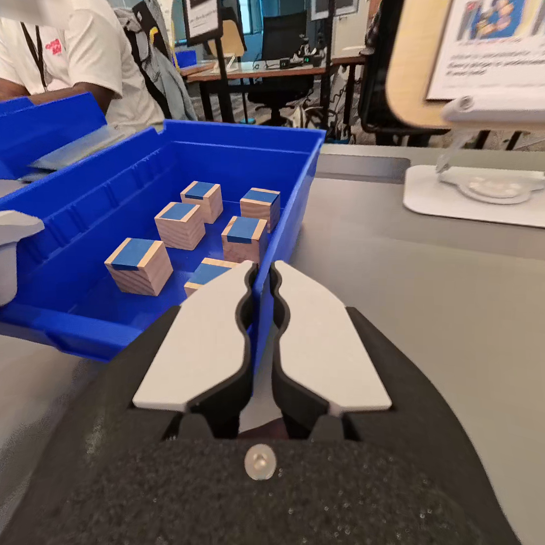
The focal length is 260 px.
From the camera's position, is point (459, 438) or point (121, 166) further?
point (121, 166)

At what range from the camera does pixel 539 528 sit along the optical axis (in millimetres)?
137

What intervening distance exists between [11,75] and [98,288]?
1273 mm

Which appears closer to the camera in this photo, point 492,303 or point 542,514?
point 542,514

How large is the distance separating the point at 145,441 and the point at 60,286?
0.768ft

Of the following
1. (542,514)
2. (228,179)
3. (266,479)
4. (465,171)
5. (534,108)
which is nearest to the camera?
(266,479)

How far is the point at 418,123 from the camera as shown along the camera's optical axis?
0.964 feet

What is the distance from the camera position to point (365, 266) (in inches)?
11.71

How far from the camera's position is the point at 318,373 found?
0.07 m

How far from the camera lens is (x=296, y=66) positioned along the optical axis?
200.8 centimetres

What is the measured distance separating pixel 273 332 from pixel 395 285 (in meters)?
0.14

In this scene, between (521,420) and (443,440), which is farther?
(521,420)

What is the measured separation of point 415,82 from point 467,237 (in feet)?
0.60

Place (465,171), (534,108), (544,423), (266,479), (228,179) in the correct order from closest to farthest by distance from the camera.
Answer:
(266,479) → (544,423) → (534,108) → (228,179) → (465,171)

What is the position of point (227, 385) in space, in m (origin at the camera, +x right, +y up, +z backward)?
(-0.012, -0.030, -0.066)

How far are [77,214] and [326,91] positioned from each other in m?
1.80

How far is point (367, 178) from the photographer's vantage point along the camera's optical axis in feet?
1.53

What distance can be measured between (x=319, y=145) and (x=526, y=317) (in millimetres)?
252

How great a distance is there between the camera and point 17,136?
0.49 m

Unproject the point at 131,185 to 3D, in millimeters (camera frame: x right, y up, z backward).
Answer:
(-158, 96, -288)

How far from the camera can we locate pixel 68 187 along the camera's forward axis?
0.22m

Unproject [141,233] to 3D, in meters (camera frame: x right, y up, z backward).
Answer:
(-0.158, 0.045, -0.308)

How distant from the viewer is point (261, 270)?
137 mm
